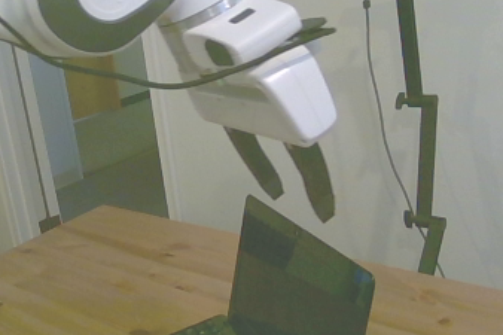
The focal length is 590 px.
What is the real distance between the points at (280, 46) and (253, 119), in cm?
8.4
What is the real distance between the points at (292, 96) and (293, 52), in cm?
3.4
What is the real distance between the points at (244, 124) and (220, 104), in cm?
3.5
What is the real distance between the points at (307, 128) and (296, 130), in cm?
0.9
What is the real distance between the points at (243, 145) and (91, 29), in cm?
23.0
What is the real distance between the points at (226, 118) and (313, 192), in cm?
11.0
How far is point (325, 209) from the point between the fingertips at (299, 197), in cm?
4.8
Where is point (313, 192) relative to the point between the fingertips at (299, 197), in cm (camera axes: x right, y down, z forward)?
0.1, -1.0, -5.9
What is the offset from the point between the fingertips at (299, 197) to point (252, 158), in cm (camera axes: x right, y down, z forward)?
-4.6, -3.8, 1.8
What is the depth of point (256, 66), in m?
0.448
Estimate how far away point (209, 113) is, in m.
0.603
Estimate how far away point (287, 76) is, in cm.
44.7
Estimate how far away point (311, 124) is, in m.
0.456
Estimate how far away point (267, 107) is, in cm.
48.4
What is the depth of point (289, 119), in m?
0.461
